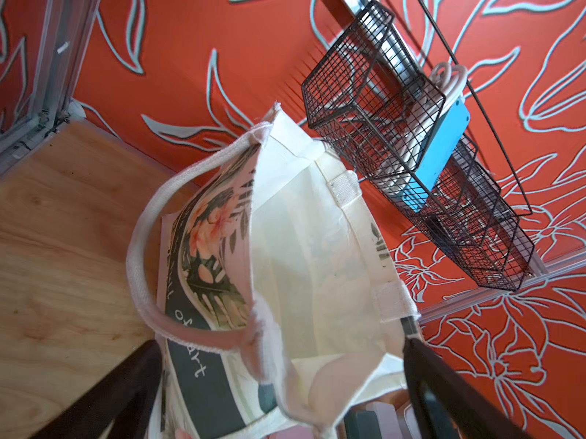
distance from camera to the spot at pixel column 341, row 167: 282mm
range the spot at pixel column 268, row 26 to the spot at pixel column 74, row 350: 427mm
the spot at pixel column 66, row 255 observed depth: 275mm
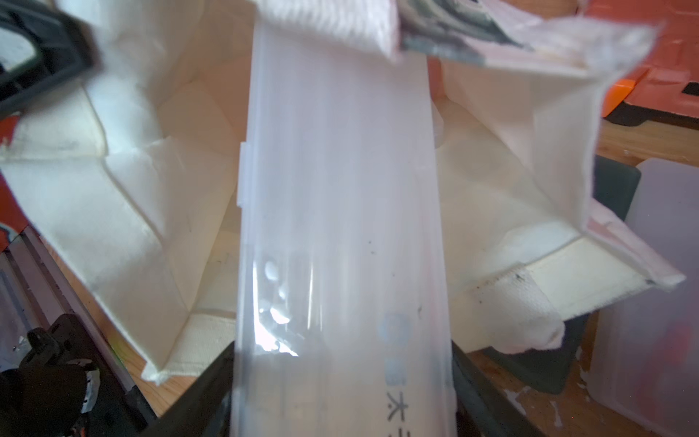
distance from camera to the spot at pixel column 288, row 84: 81mm
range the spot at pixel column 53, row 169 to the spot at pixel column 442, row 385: 168mm
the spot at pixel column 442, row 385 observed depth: 85mm
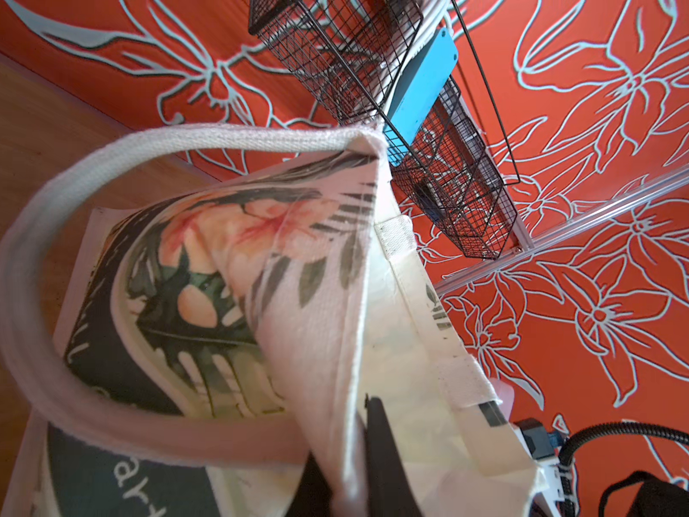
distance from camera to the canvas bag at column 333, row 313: 87mm
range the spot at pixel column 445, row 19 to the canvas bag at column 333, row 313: 412mm
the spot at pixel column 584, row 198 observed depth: 768mm
